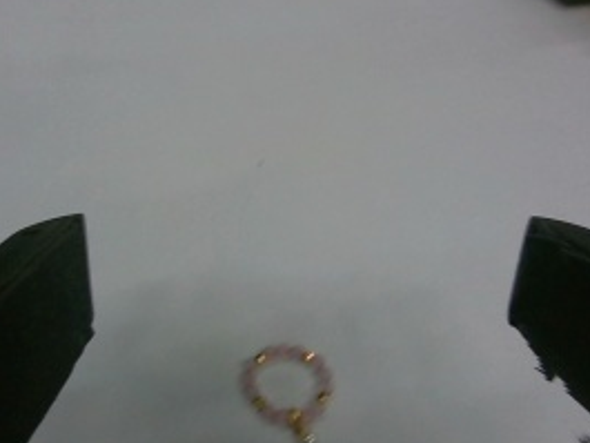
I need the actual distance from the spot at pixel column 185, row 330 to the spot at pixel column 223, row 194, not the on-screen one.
~6.0 cm
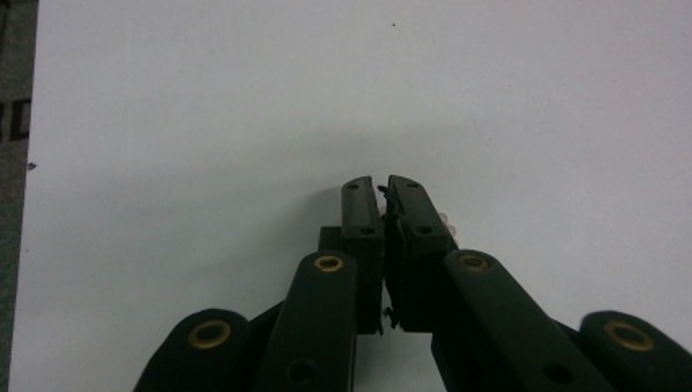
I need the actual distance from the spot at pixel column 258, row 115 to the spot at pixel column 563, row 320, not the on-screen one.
~11.3 cm
